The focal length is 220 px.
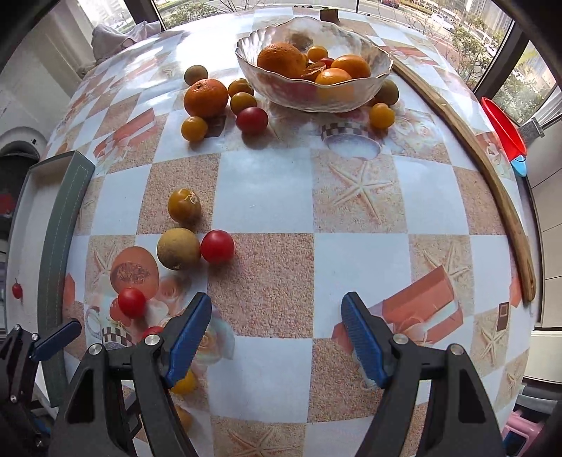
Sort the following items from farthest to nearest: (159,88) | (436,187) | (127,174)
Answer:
1. (159,88)
2. (127,174)
3. (436,187)

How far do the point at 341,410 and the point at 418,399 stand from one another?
6.1 cm

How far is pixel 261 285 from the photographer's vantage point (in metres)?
0.127

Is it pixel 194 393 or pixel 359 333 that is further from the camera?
pixel 194 393

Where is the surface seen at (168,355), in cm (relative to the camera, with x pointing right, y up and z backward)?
(-4.0, -4.3, -6.5)

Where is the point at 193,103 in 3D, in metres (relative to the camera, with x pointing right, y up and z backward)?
(-0.067, 0.110, -0.139)

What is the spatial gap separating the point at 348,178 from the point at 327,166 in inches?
0.67

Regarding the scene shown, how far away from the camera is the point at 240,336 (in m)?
0.121

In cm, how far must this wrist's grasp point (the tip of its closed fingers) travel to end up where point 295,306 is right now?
1.3

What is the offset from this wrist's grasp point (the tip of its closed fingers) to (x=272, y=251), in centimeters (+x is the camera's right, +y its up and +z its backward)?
(-0.3, 3.0, -0.2)

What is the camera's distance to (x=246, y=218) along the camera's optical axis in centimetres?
13.8

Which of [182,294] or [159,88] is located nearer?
[182,294]

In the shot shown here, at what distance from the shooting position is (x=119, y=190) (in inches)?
6.09

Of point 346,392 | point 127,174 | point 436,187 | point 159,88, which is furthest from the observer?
point 159,88

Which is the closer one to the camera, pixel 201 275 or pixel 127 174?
pixel 201 275

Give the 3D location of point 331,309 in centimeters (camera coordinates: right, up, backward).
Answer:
(3.3, -4.1, -12.1)

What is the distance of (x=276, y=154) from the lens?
147mm

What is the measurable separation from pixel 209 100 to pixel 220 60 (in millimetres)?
120

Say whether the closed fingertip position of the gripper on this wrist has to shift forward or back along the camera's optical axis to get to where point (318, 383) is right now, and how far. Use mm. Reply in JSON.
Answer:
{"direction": "back", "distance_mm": 19}

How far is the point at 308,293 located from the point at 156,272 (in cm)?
10.4

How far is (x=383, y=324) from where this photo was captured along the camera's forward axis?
0.267 ft

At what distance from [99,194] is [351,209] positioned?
225 mm

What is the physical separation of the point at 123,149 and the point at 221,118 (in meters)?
0.110

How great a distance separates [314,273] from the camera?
12.7 centimetres

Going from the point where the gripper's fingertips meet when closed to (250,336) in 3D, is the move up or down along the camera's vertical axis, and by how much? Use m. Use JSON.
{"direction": "down", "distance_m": 0.022}

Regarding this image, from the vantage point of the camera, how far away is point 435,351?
0.203 ft

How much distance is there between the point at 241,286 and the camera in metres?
0.128
